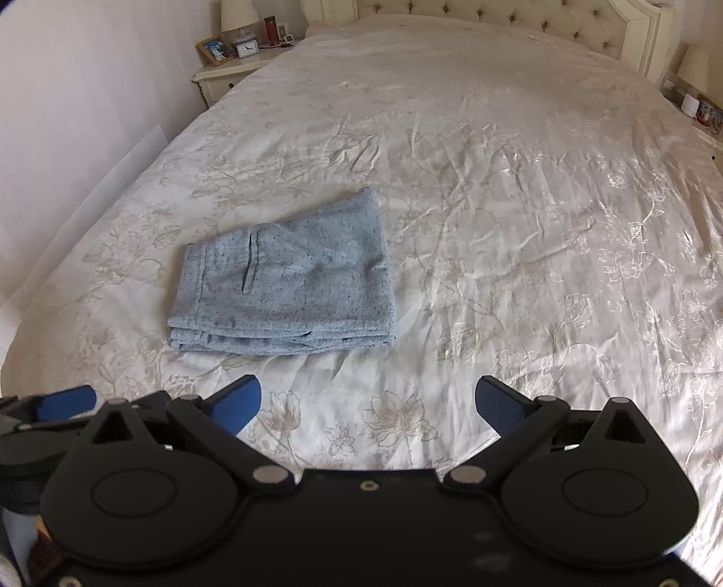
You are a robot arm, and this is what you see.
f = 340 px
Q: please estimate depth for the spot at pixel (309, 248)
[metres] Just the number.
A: 0.451
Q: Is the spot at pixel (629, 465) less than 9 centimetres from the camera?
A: yes
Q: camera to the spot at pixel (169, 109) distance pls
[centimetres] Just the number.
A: 120.0
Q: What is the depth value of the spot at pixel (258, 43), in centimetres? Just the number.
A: 122.6
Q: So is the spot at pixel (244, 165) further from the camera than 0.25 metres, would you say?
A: yes
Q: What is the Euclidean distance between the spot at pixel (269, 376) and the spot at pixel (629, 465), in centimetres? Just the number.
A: 35.2
